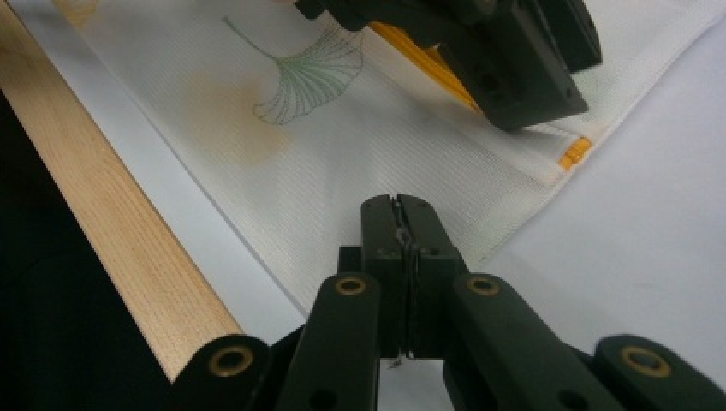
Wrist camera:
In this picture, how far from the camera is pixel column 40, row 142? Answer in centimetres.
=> 18.1 centimetres
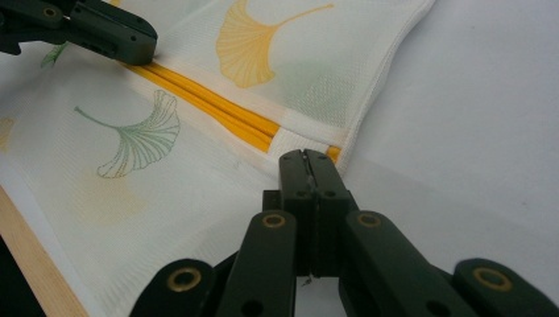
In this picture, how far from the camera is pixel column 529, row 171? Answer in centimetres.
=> 8.6 centimetres
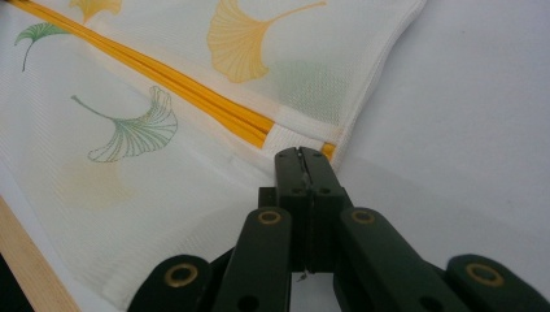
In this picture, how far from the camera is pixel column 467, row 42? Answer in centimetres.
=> 10.8 centimetres
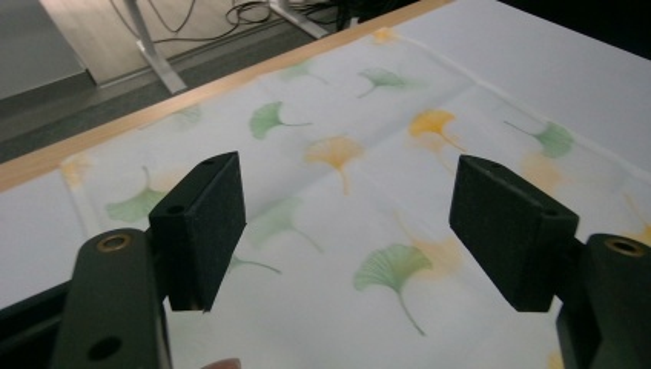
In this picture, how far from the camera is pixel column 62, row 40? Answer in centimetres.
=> 142.1 centimetres
